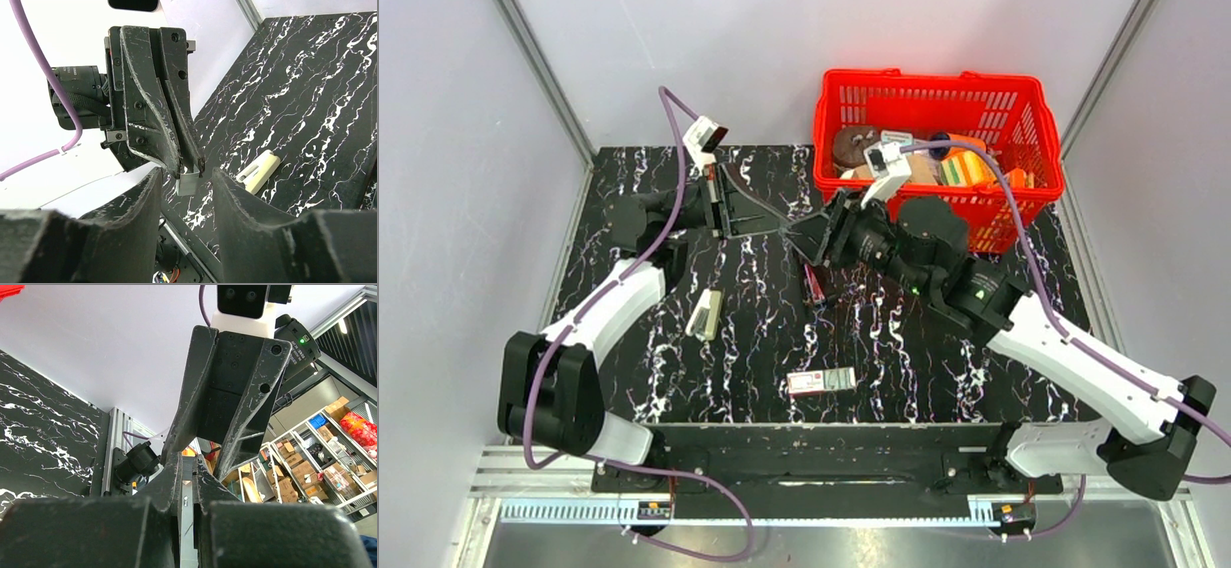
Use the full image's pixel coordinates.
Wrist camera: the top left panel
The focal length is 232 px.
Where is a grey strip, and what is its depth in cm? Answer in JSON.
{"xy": [188, 184], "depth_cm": 14.7}
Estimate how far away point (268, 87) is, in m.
0.65
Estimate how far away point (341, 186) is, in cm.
43.1
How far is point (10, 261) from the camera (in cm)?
3.0
